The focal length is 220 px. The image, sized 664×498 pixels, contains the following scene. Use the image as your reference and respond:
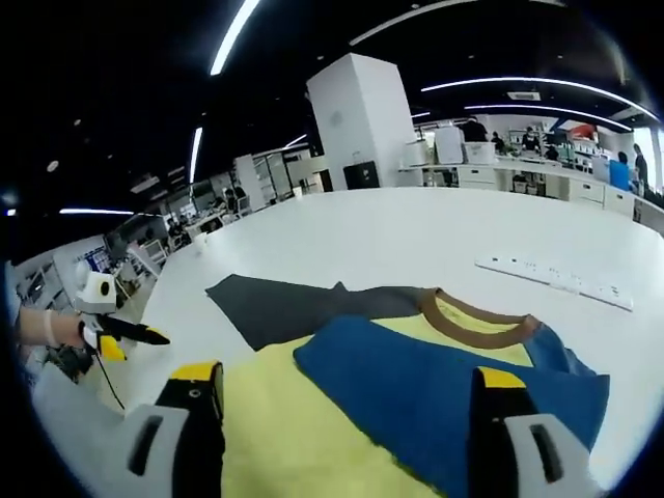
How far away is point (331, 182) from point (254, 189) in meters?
3.250

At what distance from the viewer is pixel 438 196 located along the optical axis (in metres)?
0.699

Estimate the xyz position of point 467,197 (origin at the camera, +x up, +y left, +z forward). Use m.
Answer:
(0.231, -0.416, 0.630)

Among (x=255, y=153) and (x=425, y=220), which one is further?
(x=255, y=153)

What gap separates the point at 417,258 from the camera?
343 mm

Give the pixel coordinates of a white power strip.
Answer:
[555, 280]

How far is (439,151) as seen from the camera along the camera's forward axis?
73.68 inches

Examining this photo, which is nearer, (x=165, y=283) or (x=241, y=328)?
(x=241, y=328)

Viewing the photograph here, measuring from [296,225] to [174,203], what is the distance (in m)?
5.937

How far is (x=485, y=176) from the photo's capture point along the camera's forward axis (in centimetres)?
160.5

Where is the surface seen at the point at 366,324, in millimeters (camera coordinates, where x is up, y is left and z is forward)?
(-62, -24, 226)

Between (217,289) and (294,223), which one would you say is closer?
(217,289)

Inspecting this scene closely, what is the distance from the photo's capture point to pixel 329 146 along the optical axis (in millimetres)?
2737

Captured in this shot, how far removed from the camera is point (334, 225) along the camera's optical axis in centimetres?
62.1

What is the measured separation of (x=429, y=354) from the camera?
0.171m

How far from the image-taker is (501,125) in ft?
12.334

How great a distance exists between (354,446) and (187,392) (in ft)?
0.368

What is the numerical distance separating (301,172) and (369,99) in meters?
3.437

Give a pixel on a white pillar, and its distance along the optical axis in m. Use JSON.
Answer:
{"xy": [358, 119], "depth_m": 2.222}
